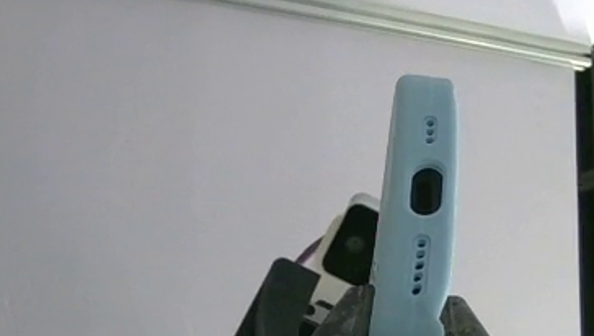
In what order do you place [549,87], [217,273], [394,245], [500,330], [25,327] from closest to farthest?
1. [394,245]
2. [25,327]
3. [217,273]
4. [500,330]
5. [549,87]

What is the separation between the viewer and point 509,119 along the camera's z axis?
1062mm

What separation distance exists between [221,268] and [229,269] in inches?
0.41

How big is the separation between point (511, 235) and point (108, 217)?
56.2 centimetres

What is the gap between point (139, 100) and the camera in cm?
94.3

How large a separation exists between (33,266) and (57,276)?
0.094ft

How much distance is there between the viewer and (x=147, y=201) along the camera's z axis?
3.011 ft

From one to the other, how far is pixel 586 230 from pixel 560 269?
2.01m

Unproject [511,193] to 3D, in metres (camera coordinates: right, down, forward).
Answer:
(0.327, 0.038, 1.039)

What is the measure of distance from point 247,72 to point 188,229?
0.23 m

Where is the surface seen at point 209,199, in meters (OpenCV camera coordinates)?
(-0.108, 0.042, 0.935)

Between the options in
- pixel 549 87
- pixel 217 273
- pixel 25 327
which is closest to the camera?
pixel 25 327

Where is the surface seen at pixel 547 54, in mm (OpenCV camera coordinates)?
(398, -181, 1084)

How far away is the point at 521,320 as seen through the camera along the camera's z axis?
3.277 ft

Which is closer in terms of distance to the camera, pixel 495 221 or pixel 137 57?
pixel 137 57

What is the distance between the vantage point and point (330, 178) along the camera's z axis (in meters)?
0.98

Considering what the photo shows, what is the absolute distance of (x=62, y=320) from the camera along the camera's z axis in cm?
86.6

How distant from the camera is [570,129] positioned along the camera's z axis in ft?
3.58

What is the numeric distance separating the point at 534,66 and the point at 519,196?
8.53 inches

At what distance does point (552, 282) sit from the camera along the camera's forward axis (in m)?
1.02

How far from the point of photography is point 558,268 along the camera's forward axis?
1.03 meters

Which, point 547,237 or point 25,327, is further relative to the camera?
point 547,237
